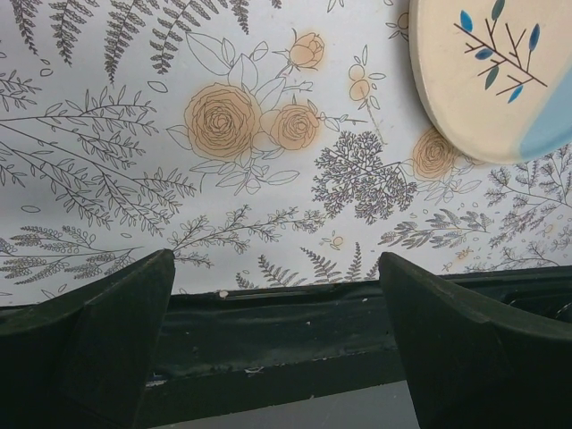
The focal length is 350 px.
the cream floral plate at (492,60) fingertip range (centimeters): 17.9
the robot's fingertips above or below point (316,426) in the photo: above
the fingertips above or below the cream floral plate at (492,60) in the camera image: below
